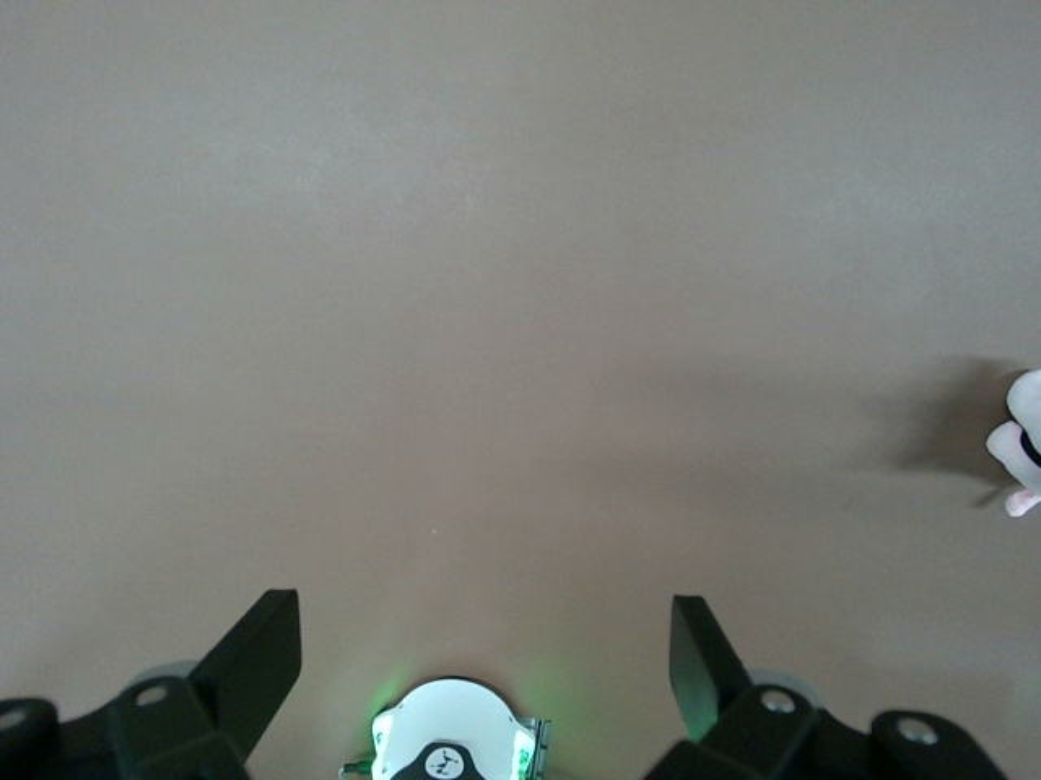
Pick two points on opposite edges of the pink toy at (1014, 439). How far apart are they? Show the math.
Physical size ≈ 12.9 cm
Edge pixels: (1014, 384), (1014, 515)
Size in pixels = 515 - 384 = 131 px
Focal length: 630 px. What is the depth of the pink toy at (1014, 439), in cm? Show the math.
Depth = focal length × physical size / size in pixels = 630 × 12.9 / 131 = 62.0 cm
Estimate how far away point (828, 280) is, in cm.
58.4
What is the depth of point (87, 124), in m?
0.572
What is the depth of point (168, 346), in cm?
61.4
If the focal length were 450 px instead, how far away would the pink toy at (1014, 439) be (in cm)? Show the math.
Depth = focal length × physical size / size in pixels = 450 × 12.9 / 131 = 44.3 cm
